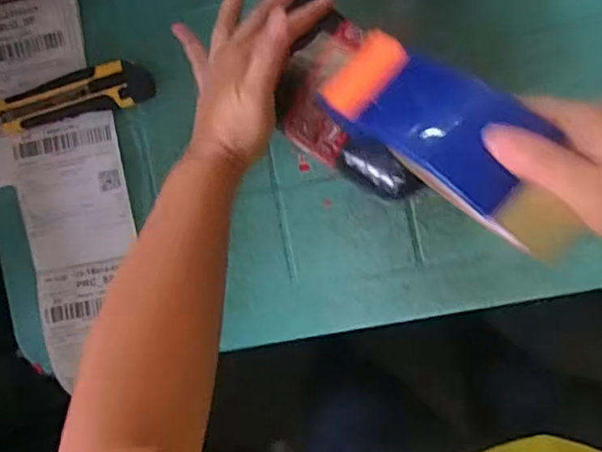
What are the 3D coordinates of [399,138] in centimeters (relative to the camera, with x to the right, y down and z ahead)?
(5.8, -5.4, 37.3)

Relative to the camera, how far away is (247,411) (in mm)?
970

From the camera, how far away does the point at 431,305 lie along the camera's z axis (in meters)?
0.532

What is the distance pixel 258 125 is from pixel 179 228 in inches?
3.69

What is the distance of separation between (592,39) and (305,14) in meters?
0.253

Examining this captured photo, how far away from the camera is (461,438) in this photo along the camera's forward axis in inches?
24.22

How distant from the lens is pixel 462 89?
361mm

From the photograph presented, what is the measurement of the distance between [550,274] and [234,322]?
0.878ft

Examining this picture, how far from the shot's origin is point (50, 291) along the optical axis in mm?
535

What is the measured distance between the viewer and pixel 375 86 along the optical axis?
39.1 cm

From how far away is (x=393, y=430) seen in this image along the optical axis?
565 mm

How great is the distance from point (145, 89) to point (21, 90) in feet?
0.388

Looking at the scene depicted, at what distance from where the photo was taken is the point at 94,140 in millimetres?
530

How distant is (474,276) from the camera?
1.736 feet

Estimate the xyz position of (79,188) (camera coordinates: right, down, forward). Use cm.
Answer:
(-20.3, -3.5, 52.9)

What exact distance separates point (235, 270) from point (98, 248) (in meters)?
0.126

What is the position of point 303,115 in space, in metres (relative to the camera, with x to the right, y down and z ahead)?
(-0.001, -0.084, 0.455)
